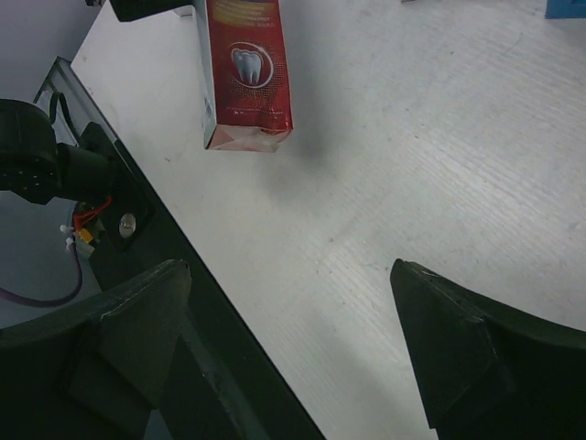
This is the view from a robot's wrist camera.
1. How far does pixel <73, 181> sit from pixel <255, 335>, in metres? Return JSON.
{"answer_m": 0.267}
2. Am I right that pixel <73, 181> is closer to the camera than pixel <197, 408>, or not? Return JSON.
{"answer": false}
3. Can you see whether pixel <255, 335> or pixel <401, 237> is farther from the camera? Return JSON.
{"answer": "pixel <255, 335>"}
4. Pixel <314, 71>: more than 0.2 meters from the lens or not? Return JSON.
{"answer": true}
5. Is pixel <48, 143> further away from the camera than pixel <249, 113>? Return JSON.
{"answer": true}
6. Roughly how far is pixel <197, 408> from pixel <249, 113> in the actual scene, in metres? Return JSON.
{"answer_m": 0.265}
